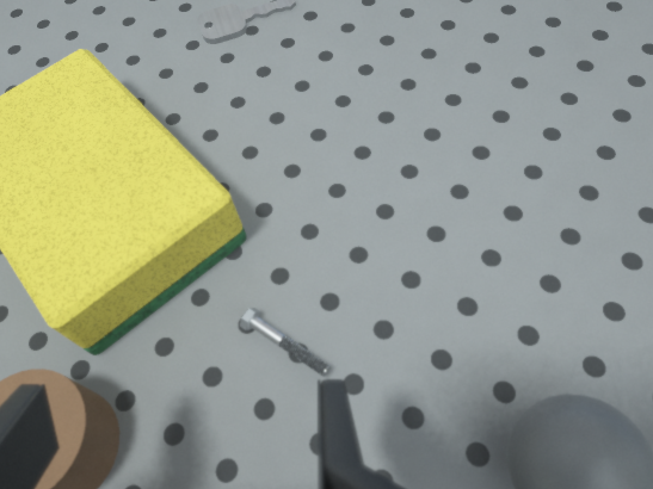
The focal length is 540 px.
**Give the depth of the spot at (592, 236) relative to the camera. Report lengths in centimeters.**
~17.3 cm.

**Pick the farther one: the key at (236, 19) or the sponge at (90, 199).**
The key.

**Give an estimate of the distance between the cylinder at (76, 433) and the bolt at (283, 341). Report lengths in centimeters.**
~5.8 cm.

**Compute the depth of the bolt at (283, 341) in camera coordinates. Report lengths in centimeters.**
~16.0 cm.

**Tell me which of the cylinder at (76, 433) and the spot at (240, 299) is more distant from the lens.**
The spot at (240, 299).

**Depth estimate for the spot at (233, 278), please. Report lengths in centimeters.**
~17.6 cm.

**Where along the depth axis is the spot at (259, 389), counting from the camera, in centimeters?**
~15.8 cm.

